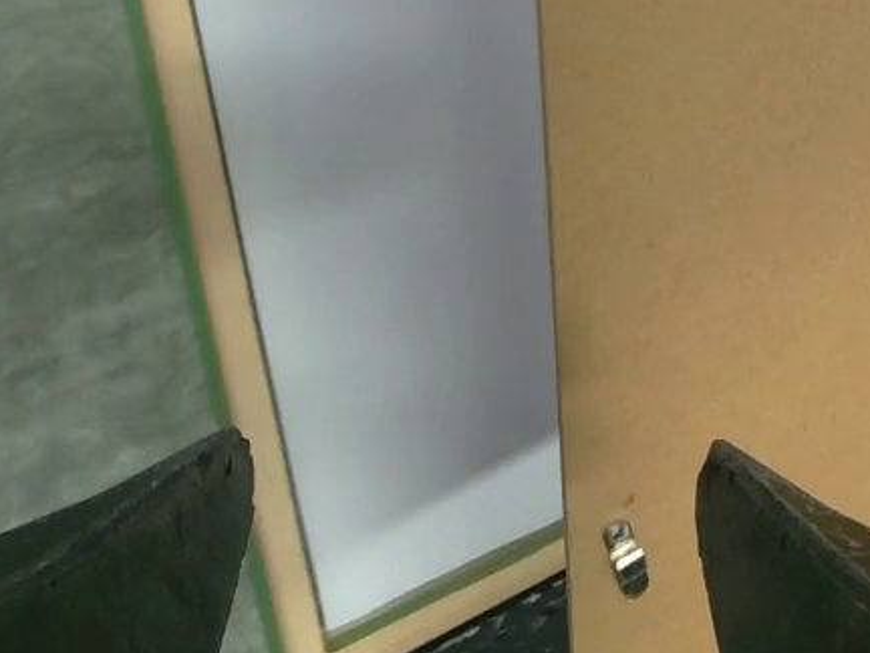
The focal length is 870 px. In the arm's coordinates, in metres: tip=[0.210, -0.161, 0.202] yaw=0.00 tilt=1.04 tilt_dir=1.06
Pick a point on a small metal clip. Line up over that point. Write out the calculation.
Small metal clip: pixel (629, 565)
Going straight down, the gripper lands at: (135, 369)
Gap right in the image ≈ 0.063 m
Gap up in the image ≈ -0.038 m
Image right, in the arm's axes = (cos(yaw), sin(yaw)) = (cos(0.00), sin(0.00)) = (1.000, 0.000)
Image up, in the arm's axes = (-sin(yaw), cos(yaw)) = (0.000, 1.000)
Move = gap right * image right + gap up * image up = 0.063 * (1.000, 0.000) + (-0.038) * (0.000, 1.000) = (0.063, -0.038) m
Goal = tip + move = (0.210, -0.161) + (0.063, -0.038) = (0.273, -0.199) m
Distance to move = sqrt(0.063^2 + (-0.038)^2) = 0.074 m
Lined up to begin with (within 0.02 m)? 0.074 >= 0.02, so no
